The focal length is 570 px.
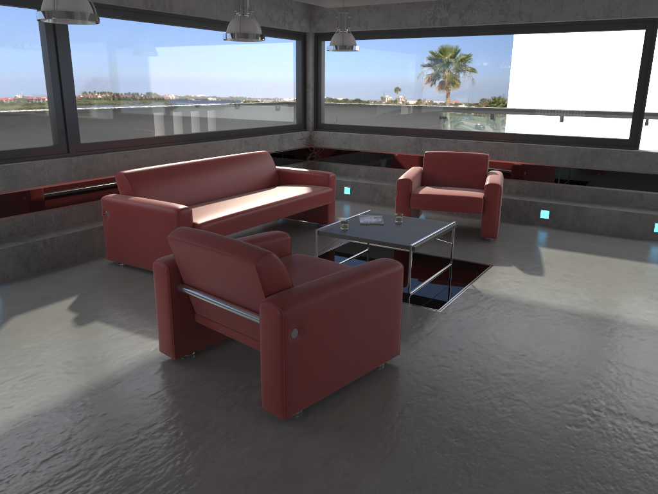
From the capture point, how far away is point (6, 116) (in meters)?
5.25

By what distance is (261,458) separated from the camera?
2677 millimetres

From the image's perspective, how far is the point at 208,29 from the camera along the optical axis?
7.19 m

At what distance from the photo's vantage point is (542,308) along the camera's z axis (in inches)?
178

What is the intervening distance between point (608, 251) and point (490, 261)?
1.42 meters

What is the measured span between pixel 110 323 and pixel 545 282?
369 cm

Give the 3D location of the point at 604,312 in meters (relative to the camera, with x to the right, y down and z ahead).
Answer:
(2.16, 0.51, 4.46)

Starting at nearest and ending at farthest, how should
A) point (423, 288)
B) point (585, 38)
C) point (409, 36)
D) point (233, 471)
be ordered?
point (233, 471)
point (423, 288)
point (585, 38)
point (409, 36)

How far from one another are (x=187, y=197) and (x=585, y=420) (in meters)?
4.28

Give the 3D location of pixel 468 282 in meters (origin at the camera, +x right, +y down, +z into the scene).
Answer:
(1.25, 0.31, 5.13)

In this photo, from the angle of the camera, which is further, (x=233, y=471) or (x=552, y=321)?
(x=552, y=321)

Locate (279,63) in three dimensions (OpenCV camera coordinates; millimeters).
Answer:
(-742, -2732, 8485)

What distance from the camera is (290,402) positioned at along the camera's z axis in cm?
291

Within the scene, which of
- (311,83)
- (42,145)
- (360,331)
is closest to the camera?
(360,331)

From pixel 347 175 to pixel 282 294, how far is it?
6.31 metres

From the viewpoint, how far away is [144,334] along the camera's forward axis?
398 cm

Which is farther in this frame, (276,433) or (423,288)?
(423,288)

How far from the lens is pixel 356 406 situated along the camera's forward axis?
3.12m

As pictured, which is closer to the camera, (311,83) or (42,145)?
(42,145)

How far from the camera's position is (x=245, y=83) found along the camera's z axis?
7.92 m

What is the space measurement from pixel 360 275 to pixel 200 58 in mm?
5021

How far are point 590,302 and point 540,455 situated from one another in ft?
7.56

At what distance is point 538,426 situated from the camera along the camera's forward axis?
9.68 ft
